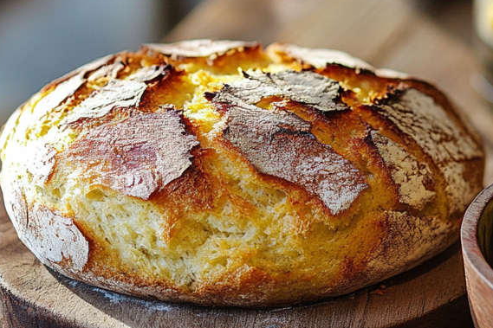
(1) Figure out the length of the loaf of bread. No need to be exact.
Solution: 19 centimeters
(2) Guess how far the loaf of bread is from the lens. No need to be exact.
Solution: 65 centimeters
